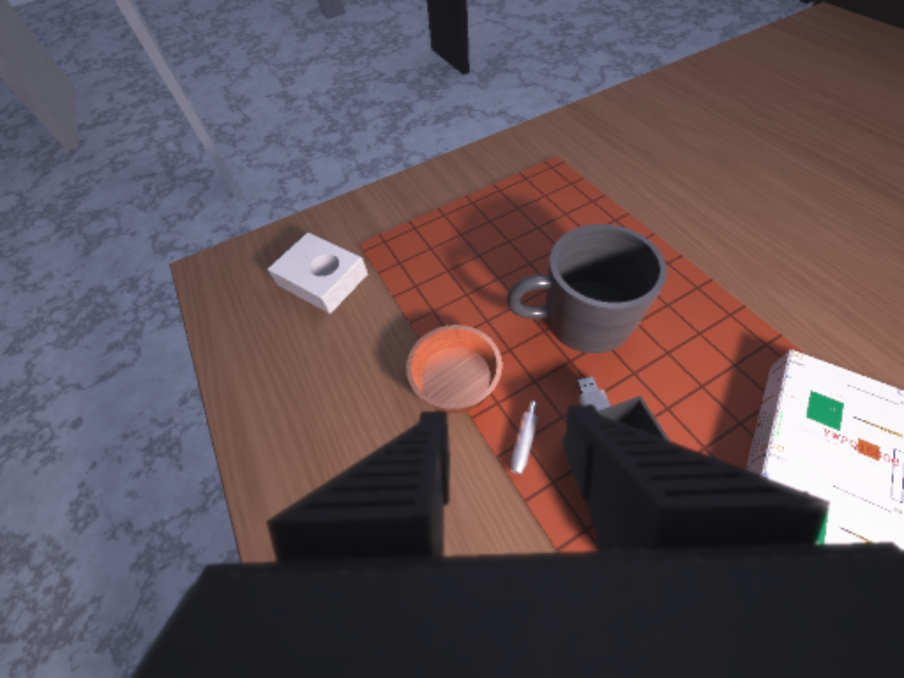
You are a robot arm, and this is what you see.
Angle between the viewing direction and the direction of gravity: 33°
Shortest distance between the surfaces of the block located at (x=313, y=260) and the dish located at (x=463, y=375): 3.8 in
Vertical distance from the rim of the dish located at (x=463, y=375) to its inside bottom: 0.7 in
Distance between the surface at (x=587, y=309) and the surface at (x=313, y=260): 9.5 in
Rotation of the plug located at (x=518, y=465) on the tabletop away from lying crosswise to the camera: 71°
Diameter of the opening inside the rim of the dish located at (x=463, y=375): 2.4 in
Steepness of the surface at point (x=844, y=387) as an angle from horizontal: 0°
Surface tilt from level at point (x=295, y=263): 0°
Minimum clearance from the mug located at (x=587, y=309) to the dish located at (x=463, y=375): 1.1 in
